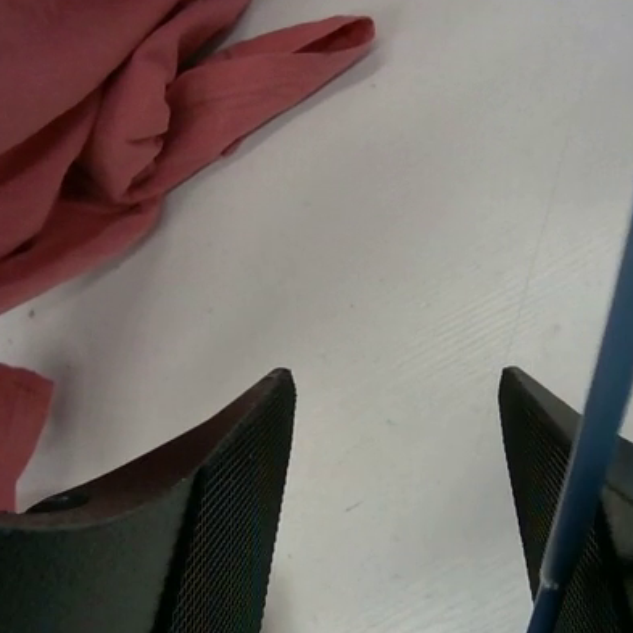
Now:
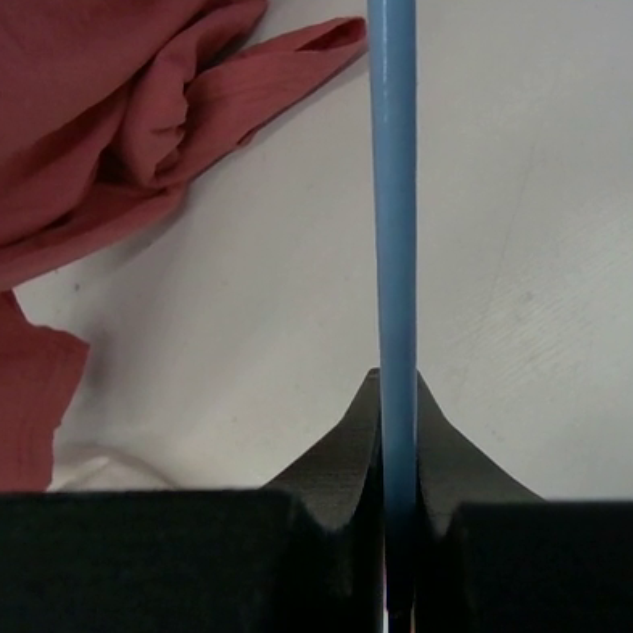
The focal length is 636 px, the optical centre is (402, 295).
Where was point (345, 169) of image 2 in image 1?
[346, 185]
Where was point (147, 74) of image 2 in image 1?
[123, 76]
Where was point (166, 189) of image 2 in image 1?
[139, 205]
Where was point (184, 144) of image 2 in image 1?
[162, 154]
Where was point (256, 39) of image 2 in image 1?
[240, 35]
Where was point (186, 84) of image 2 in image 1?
[166, 87]
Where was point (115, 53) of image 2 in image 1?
[87, 52]
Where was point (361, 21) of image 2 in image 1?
[368, 22]
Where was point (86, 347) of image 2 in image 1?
[49, 385]
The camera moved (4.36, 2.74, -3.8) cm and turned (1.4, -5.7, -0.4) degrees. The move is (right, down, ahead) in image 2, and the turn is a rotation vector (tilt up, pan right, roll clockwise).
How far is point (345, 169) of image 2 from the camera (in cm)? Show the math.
Match in image 1: (346, 185)
Lens distortion: small
With the camera's turn undone = (346, 185) rotated by (-1.4, 5.7, 0.4) degrees = (410, 201)
Shift in x = 410 - 345 = 65 px
Pixels from centre = 410 - 402 = 8 px
Depth = (focal length · move right - pixels from centre · move ahead) / shift = (636 · 4.36 - 8 · (-3.8)) / 65 = (2772.96 - (-30.4)) / 65 = 2803.36 / 65 = 43.1 cm
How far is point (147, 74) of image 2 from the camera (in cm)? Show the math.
Match in image 1: (123, 76)
Lens distortion: small
With the camera's turn undone = (123, 76) rotated by (-1.4, 5.7, 0.4) degrees = (199, 99)
Shift in x = 199 - 147 = 52 px
Pixels from centre = 199 - 402 = -203 px
Depth = (focal length · move right - pixels from centre · move ahead) / shift = (636 · 4.36 - (-203) · (-3.8)) / 52 = (2772.96 - 771.4) / 52 = 2001.56 / 52 = 38.5 cm
